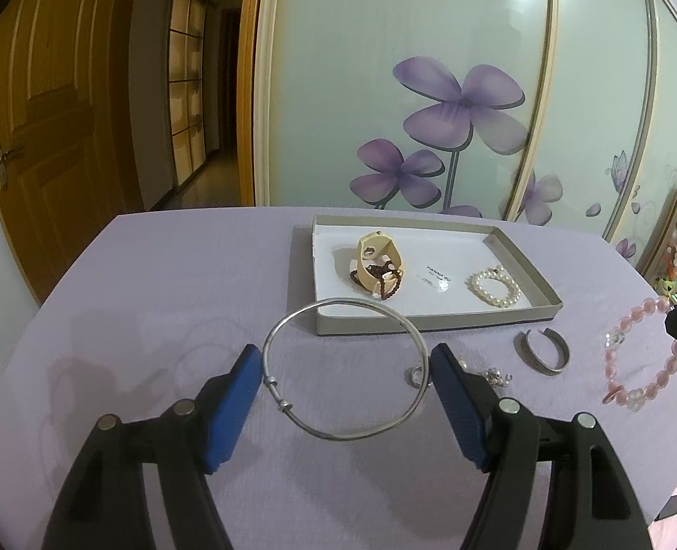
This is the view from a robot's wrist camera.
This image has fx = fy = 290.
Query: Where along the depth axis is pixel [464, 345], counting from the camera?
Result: About 26.0 cm.
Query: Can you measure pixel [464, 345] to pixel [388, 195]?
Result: About 63.9 cm.
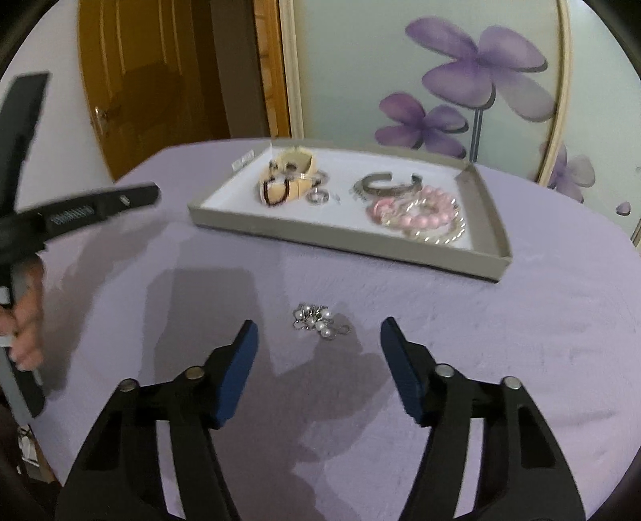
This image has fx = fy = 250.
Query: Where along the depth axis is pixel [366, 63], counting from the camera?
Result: About 50.8 cm.
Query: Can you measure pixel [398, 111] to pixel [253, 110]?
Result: About 202.3 cm.
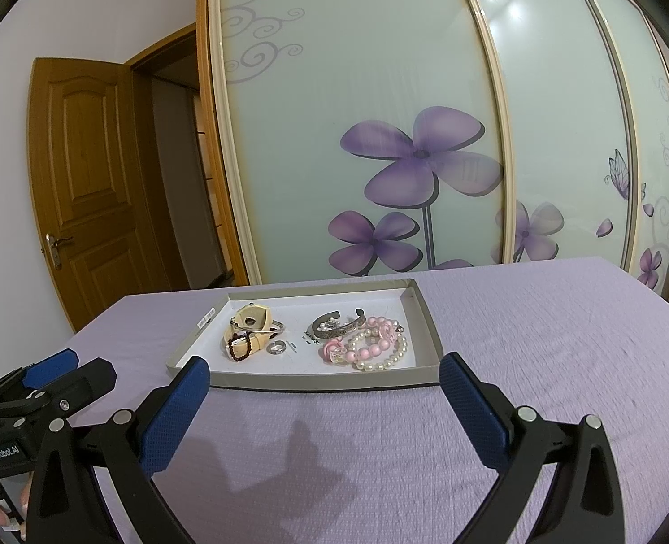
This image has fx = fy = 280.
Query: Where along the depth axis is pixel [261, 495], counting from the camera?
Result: About 14.5 cm.
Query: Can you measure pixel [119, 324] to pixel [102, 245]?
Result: About 106.1 cm.
